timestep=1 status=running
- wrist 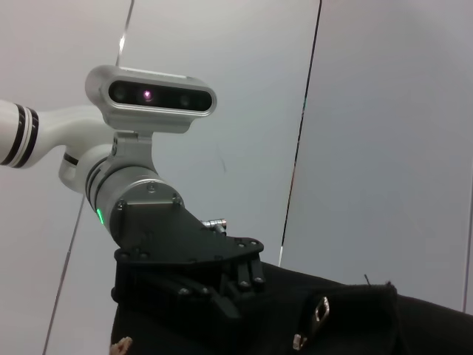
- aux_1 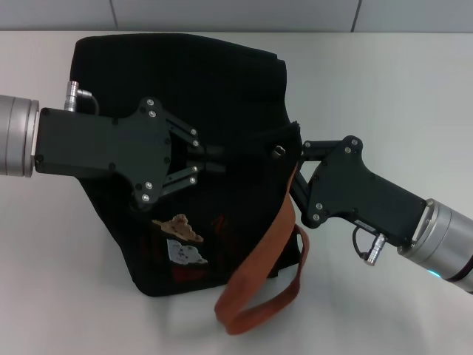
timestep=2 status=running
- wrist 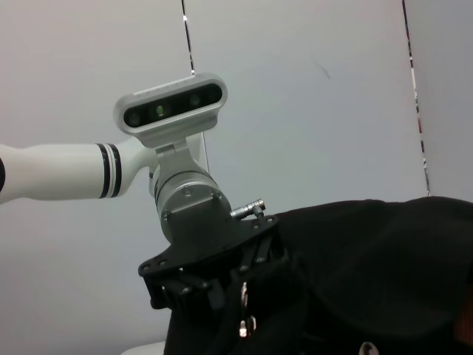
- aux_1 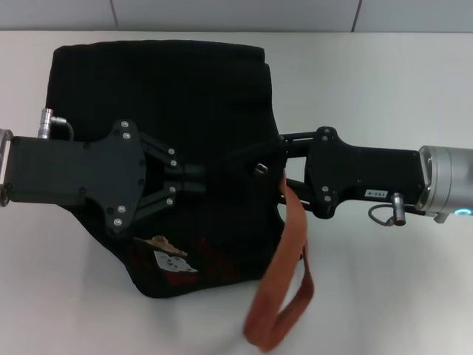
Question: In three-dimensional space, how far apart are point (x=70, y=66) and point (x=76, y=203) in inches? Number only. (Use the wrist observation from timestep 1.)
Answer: 9.0

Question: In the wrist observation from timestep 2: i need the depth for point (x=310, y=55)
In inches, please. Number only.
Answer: 31.6

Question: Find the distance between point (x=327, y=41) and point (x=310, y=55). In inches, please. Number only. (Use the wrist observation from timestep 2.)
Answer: 1.6

